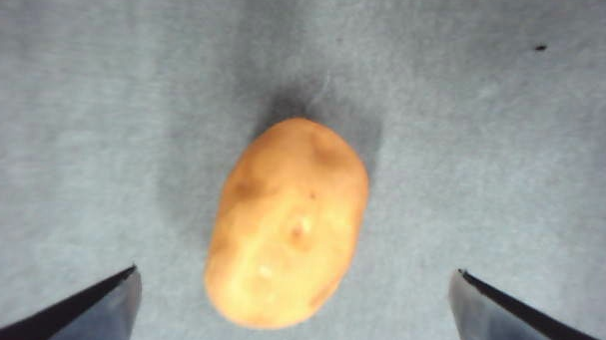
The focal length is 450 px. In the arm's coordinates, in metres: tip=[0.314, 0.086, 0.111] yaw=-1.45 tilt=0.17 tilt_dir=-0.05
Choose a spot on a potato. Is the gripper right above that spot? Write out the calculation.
Potato: pixel (287, 222)
Spot straight below the gripper: (299, 234)
Offset right in the image ≈ -0.004 m
Offset up in the image ≈ 0.005 m
Image right, in the arm's axes = (cos(yaw), sin(yaw)) = (cos(-1.45), sin(-1.45)) = (0.121, -0.993)
Image up, in the arm's axes = (-sin(yaw), cos(yaw)) = (0.993, 0.121)
Move = offset right × image right + offset up × image up = -0.004 × (0.121, -0.993) + 0.005 × (0.993, 0.121) = (0.004, 0.005) m
Target = tip + move = (0.314, 0.086) + (0.004, 0.005) = (0.318, 0.091) m
Length of the move = √(0.004² + 0.005²) = 0.006 m
Lined up (within 0.02 m)? 0.006 < 0.02, so yes
